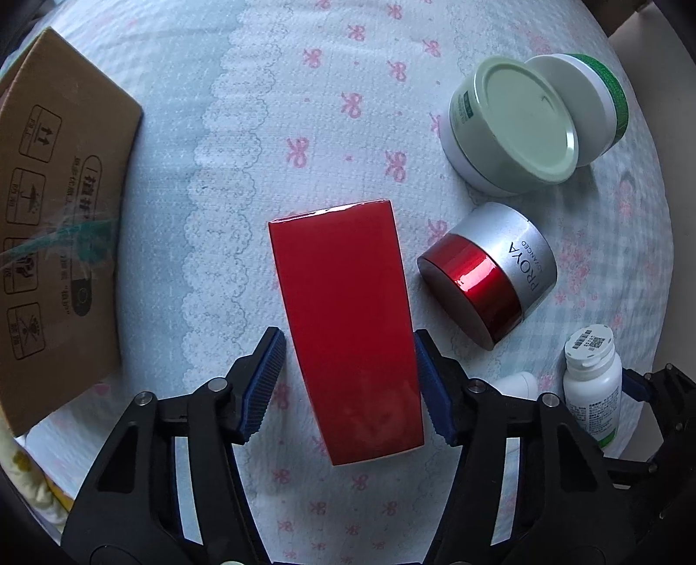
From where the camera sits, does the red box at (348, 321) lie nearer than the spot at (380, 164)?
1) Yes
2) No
1
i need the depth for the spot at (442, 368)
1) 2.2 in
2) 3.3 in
2
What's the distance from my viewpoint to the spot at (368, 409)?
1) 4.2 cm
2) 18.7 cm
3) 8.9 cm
3
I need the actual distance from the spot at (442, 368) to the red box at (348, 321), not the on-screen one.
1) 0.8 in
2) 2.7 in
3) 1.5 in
3
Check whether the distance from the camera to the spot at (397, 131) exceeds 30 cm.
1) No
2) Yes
1
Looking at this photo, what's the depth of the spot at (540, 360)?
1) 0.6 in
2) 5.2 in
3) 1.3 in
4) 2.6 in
2
